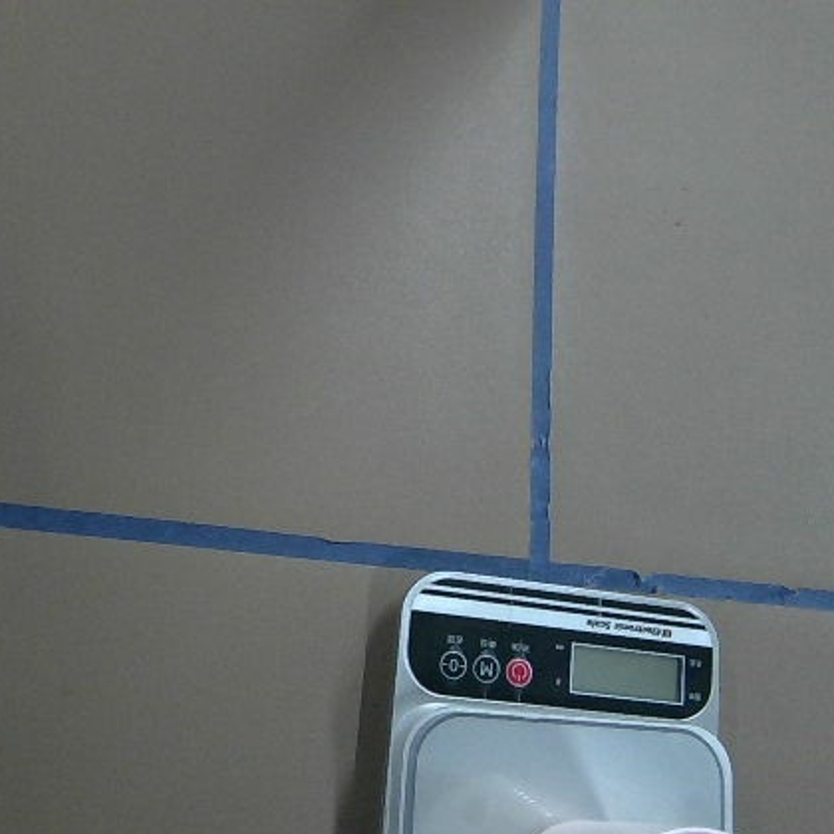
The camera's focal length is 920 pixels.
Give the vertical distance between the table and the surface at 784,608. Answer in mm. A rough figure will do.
0
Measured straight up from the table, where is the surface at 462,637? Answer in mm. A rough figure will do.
19
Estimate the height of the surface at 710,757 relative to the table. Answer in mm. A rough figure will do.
31
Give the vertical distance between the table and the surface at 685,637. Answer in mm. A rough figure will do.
20
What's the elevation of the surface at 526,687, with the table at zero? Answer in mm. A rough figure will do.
20
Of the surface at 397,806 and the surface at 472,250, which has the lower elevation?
surface at 472,250
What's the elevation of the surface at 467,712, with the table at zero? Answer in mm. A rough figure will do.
34
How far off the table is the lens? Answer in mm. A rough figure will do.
391
